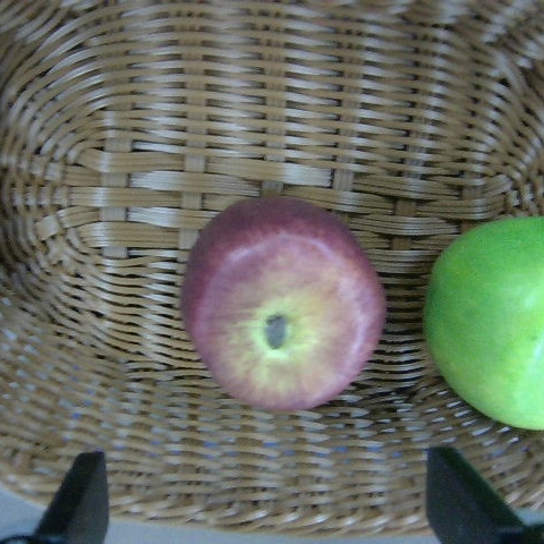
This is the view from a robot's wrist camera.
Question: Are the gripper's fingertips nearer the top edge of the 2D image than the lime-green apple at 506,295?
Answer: No.

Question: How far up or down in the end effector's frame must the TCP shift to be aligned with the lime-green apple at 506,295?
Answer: Up: 5 cm.

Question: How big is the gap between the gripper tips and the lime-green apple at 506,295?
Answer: 10 cm.

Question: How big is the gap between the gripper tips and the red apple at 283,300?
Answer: 5 cm.

